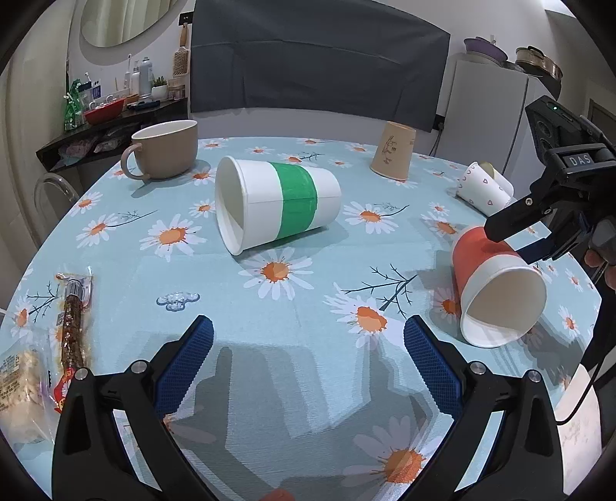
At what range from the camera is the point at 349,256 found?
0.647ft

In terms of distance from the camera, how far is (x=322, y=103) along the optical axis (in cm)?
87.0

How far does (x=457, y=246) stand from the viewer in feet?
0.572

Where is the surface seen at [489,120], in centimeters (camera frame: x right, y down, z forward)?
(79.8, -57.5, 68.5)

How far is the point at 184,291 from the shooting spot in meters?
0.148

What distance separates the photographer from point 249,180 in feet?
0.467

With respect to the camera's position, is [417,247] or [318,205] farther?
[417,247]

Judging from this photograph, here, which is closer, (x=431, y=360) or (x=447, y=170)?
(x=431, y=360)

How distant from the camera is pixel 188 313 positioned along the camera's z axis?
0.136 m

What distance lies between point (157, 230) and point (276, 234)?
12.4 centimetres

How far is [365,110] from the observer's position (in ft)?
2.983

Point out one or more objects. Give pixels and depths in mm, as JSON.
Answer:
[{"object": "brown paper cup", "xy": [393, 150], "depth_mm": 333}, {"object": "green-banded white cup", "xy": [275, 204], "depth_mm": 155}, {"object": "tan mug", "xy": [166, 148], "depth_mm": 241}]

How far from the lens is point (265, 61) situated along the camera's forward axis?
70.7 centimetres

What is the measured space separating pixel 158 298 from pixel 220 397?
0.082 m

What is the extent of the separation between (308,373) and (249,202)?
0.349 ft

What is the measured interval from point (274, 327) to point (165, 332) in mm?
70

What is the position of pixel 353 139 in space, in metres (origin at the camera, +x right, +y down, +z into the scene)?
(0.216, -0.521, 1.004)

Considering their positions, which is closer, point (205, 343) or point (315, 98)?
point (205, 343)
